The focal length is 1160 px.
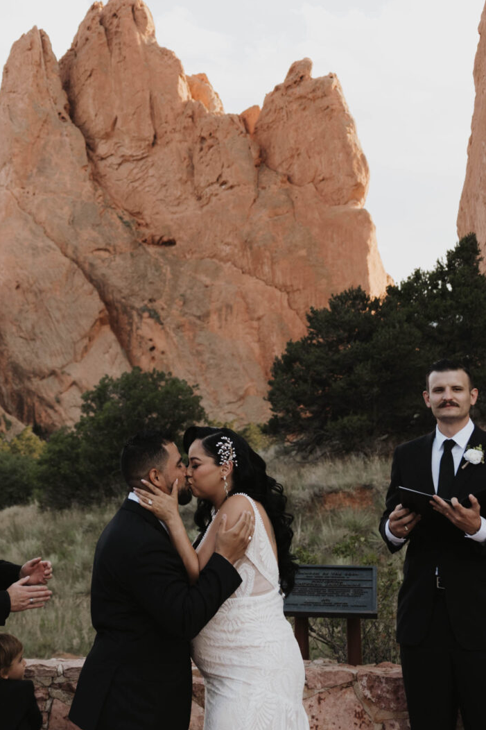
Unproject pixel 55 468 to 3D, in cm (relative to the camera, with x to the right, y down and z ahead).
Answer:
(-415, 223, 2578)

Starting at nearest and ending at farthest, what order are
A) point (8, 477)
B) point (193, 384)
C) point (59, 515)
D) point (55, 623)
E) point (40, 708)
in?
point (40, 708), point (55, 623), point (59, 515), point (8, 477), point (193, 384)

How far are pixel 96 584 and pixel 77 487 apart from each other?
21252 millimetres

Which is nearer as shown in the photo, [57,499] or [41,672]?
[41,672]

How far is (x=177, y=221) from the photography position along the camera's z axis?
180 feet

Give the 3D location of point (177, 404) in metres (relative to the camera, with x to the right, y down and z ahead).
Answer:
(-1.65, 0.93, 29.02)

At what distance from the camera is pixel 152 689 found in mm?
4152

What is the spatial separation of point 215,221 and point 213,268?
8.02ft

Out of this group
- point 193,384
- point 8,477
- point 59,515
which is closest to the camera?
point 59,515

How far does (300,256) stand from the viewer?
54.7 meters

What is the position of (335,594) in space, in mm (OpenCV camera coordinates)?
(424, 1059, 5678)

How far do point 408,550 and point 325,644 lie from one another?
4.02m

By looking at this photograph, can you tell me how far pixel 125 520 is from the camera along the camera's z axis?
409cm

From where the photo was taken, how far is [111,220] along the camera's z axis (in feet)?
177

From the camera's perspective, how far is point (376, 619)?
8133 millimetres

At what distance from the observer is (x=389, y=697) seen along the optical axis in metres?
5.24

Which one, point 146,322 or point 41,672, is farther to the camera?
point 146,322

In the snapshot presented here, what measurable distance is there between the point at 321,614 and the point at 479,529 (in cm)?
115

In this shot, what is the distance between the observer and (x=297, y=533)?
1580cm

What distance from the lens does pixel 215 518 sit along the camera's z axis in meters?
4.10

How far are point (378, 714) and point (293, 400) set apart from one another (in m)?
18.0

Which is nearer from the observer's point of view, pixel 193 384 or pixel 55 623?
pixel 55 623

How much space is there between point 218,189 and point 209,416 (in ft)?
42.6
